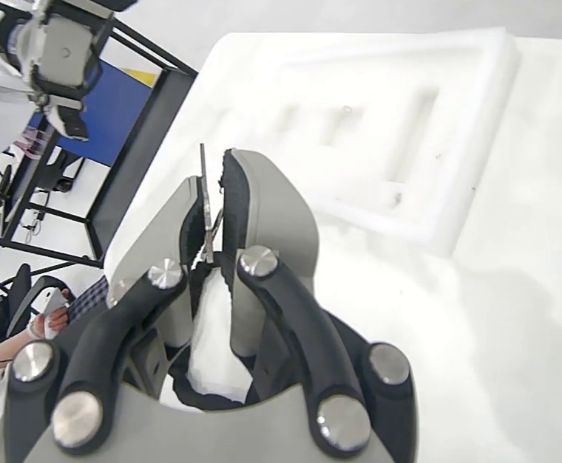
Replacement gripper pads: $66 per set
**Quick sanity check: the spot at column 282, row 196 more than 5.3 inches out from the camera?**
No.

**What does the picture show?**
A grey and black robot gripper holds a thin metallic item over a white table with a white foam tray on it, with another robot arm and part of a person in the background.

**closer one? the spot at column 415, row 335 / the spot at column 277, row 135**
spot at column 415, row 335

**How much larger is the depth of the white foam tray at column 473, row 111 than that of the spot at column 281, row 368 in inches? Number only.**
9.2

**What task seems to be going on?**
The gripper seems to be handling a thin metal item near a tray with cut-out slots.

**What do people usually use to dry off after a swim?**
A towel

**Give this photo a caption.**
A robot gripper at work above a white table beside a slotted foam tray.

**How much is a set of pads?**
$66 per set

